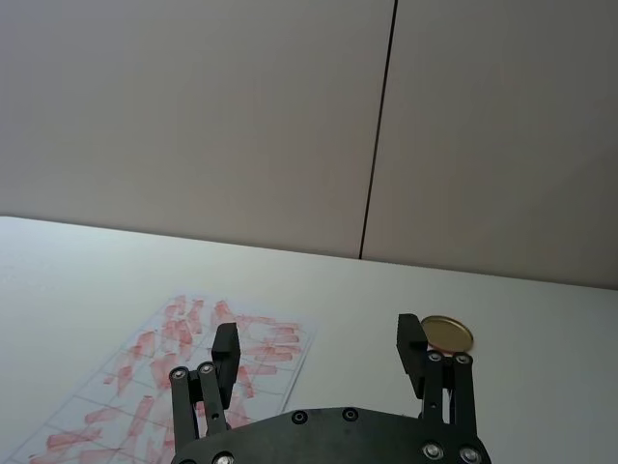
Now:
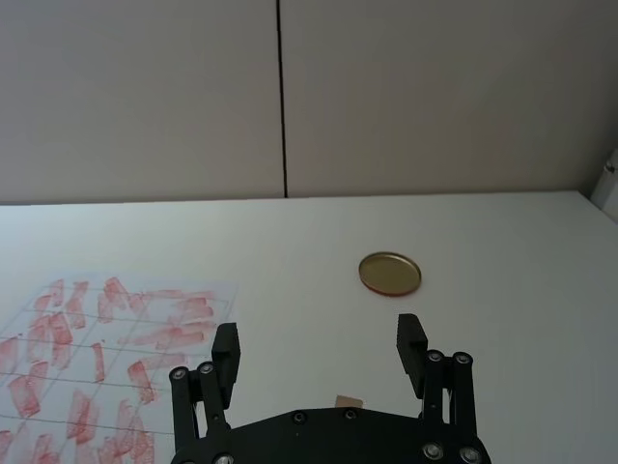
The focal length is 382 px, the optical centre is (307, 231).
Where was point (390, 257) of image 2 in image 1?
[447, 321]
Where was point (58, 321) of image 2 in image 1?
[182, 326]
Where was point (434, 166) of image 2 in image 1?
[492, 250]
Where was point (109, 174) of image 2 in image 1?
[223, 219]
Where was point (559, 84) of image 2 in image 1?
[611, 195]
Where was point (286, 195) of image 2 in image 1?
[360, 257]
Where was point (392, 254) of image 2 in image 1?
[449, 319]
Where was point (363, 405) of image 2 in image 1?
hidden
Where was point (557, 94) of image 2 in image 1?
[609, 203]
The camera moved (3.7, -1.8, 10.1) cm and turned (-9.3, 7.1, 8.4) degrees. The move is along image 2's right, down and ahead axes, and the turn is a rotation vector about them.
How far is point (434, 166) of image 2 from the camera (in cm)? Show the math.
In image 1: (492, 250)
Lens distortion: small
With the camera's turn undone = (492, 250) rotated by (9.3, -7.1, -8.4) degrees = (435, 166)
Parallax in x = 435 − 434 = 1 px, too small to triangulate
Depth ≈ 50.6 cm
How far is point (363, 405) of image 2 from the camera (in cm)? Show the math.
In image 1: hidden, so can't triangulate
Depth ≈ 28.9 cm
